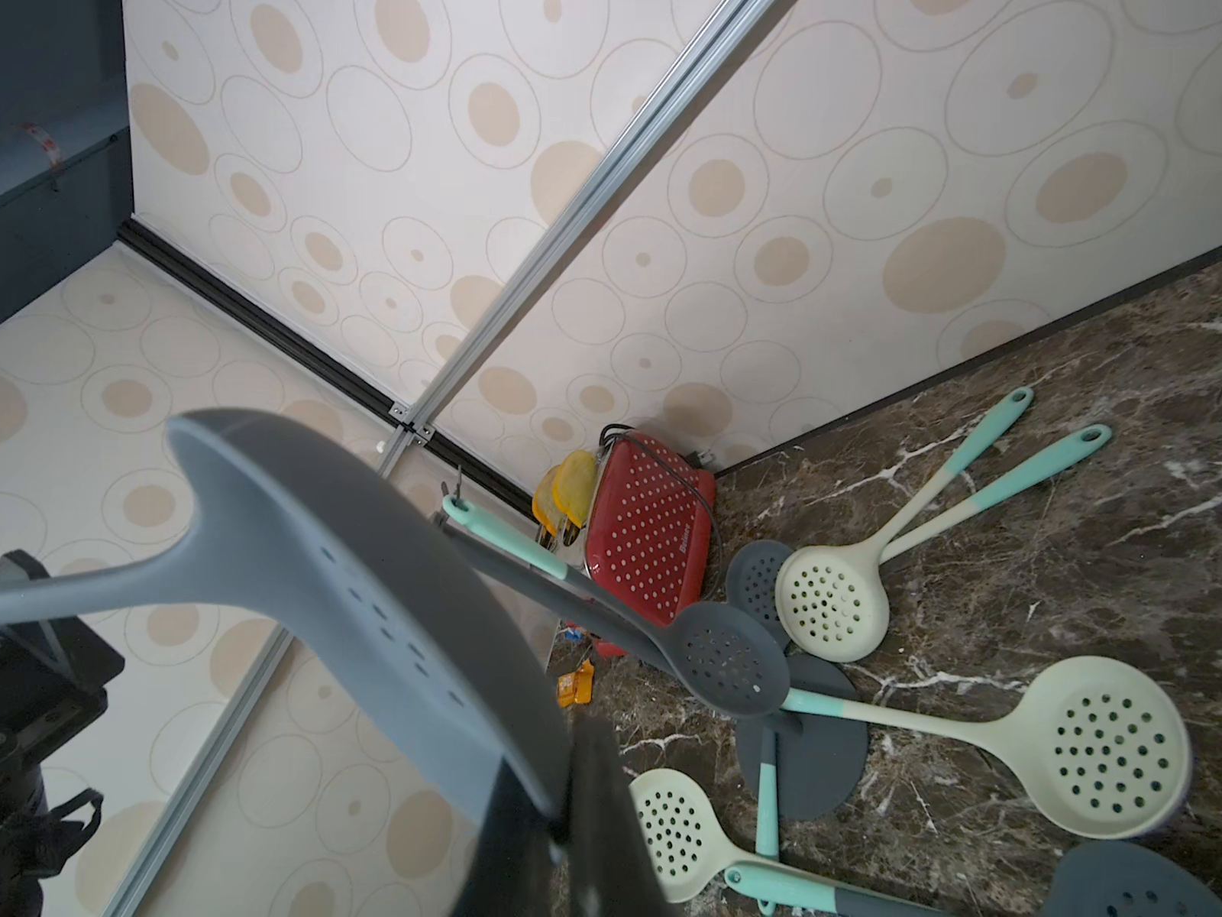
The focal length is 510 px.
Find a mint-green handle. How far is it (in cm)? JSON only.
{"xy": [467, 513], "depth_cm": 36.7}
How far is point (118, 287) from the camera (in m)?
0.800
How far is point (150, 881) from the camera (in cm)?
59.6
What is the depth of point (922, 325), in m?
0.589
